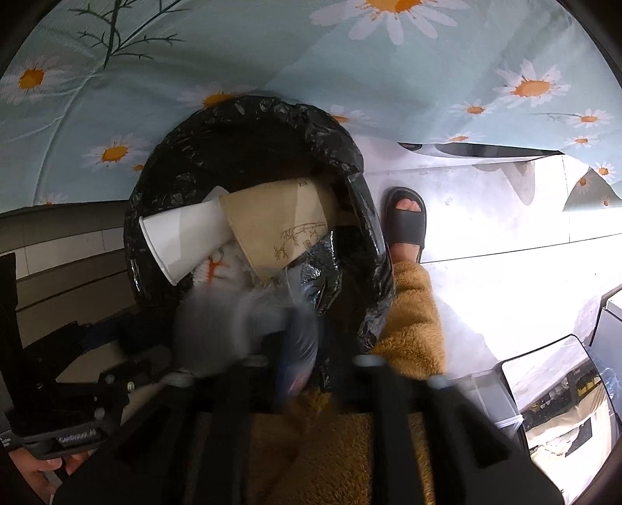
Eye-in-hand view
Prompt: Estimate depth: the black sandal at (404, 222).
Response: ~56.1 cm

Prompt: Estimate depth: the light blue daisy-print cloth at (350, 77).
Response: ~9.9 cm

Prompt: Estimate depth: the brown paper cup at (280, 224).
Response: ~17.7 cm

